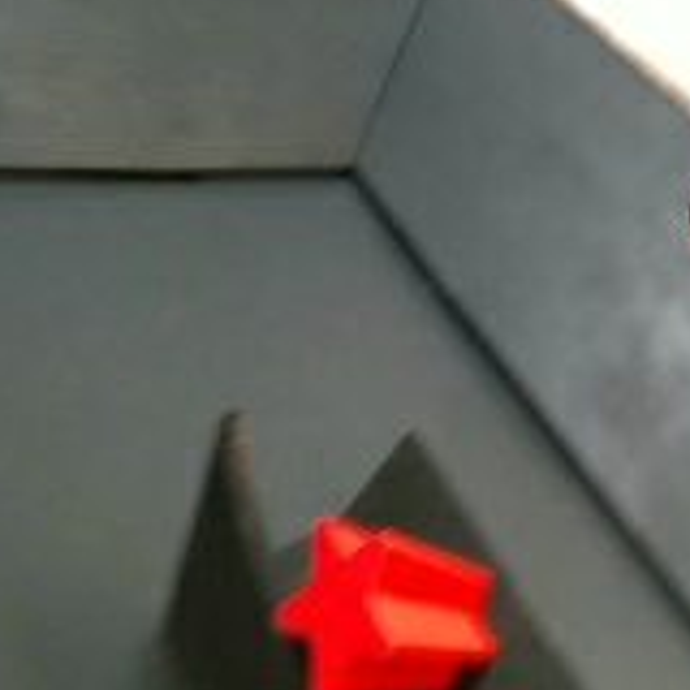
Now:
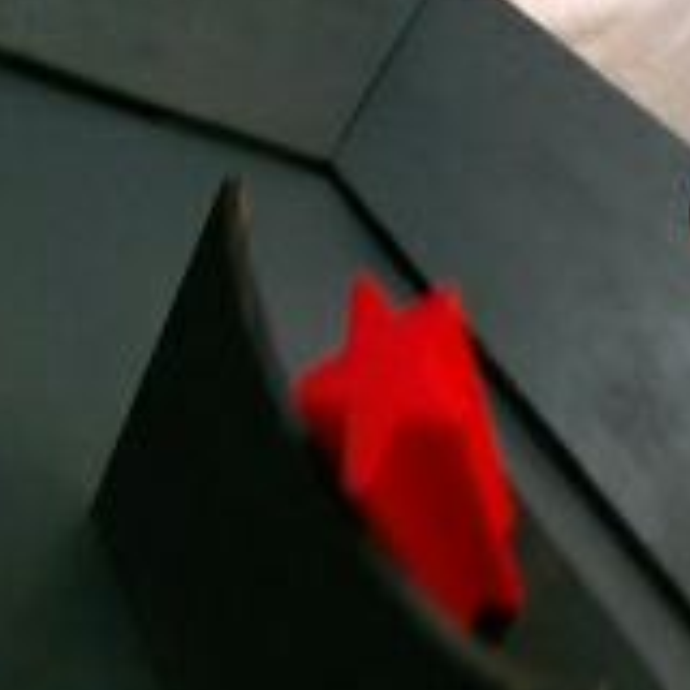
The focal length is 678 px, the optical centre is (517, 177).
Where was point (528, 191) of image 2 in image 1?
[534, 181]
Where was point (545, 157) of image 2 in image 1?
[550, 142]
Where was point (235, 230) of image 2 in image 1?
[232, 459]
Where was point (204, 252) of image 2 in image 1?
[212, 473]
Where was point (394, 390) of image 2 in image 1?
[345, 625]
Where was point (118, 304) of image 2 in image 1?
[169, 417]
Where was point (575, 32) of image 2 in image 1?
out of view
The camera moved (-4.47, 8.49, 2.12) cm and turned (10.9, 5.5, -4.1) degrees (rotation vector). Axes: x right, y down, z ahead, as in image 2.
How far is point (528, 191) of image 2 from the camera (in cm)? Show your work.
Match in image 1: (534, 181)
Lens distortion: small
Corrected for the turn = (534, 181) rotated by (-10.9, -5.5, 4.1) degrees = (463, 311)
Parallax in y = 311 - 191 = 120 px
Pixels from centre = 311 - 177 = 134 px
Depth = (focal length * move down - pixels from centre * move ahead) / parallax = (678 * 8.49 - 134 * 2.12) / 120 = (5756.22 - 284.08) / 120 = 5472.14 / 120 = 45.6 cm
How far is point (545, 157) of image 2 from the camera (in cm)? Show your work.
Match in image 1: (550, 142)
Lens distortion: small, but non-square pixels can throw off triangulation
Estimated depth: about 46.9 cm
